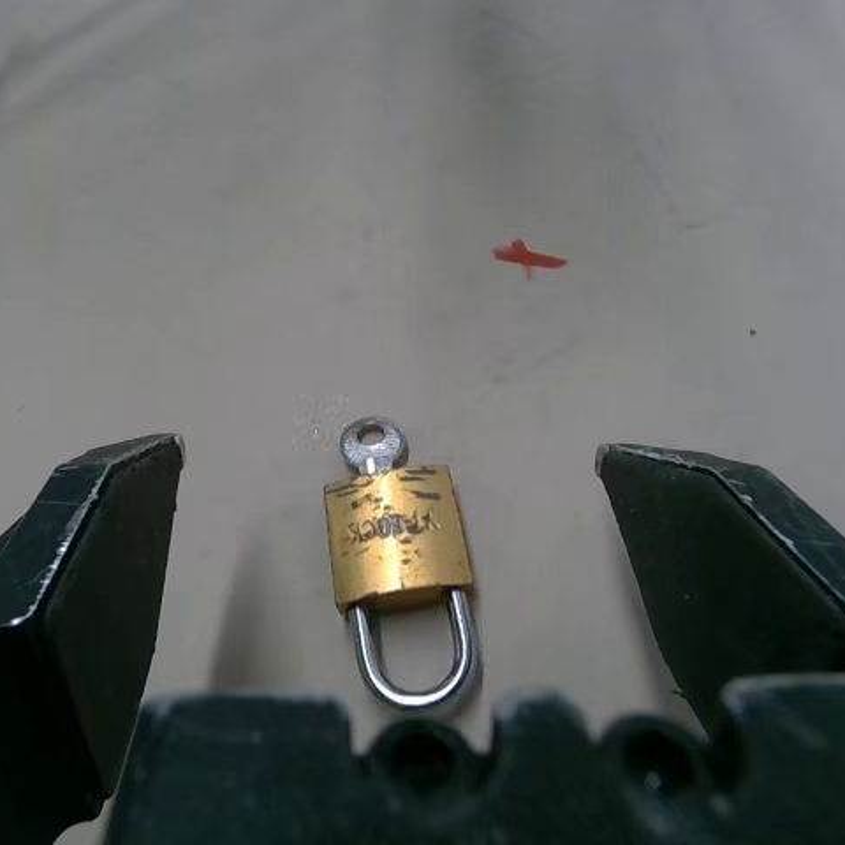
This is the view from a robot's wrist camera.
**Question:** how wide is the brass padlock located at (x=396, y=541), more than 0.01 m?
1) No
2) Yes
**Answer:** 2

